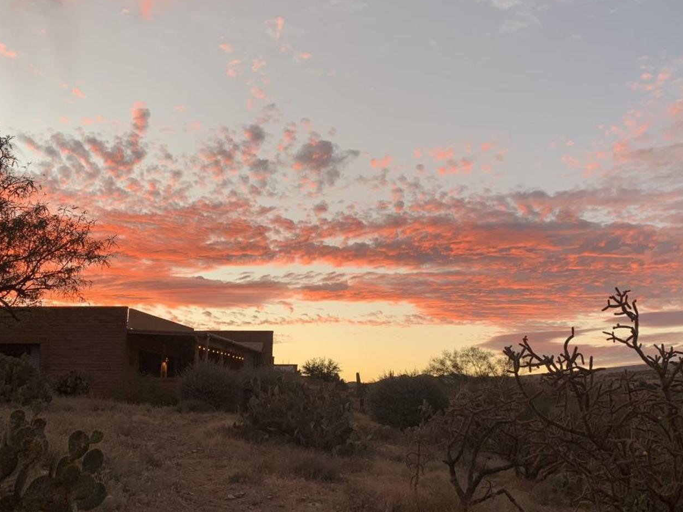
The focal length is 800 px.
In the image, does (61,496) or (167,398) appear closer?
(61,496)

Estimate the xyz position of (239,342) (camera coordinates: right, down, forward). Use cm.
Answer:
(-543, 466, 4225)

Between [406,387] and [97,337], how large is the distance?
1198 cm

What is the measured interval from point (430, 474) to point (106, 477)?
7615mm

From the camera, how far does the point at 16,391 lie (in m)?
21.2

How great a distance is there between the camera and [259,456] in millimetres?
16776

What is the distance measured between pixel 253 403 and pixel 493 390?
8143 millimetres

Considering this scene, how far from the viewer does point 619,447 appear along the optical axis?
28.5ft

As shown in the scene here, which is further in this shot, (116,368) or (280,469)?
(116,368)

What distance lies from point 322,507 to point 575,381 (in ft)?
18.5

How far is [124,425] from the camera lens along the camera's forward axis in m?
19.3

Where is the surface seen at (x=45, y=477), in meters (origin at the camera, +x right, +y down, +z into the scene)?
(-3.14, 2.35, 8.25)

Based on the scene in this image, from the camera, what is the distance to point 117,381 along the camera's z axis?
30.0m

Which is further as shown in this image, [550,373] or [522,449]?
[522,449]

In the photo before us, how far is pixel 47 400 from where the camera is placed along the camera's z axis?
22207 millimetres

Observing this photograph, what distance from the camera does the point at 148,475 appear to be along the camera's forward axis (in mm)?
13132

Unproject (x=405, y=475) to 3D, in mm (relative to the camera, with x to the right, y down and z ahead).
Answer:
(1357, 4685, 16863)

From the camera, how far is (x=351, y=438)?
1960 centimetres

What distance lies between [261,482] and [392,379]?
52.7 ft

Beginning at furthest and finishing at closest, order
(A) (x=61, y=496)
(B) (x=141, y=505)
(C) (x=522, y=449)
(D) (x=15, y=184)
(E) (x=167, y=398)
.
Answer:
(E) (x=167, y=398) > (C) (x=522, y=449) > (D) (x=15, y=184) > (B) (x=141, y=505) > (A) (x=61, y=496)

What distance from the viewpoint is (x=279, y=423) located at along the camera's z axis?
1955cm

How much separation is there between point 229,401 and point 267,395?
25.7 ft

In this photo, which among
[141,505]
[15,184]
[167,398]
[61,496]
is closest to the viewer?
[61,496]
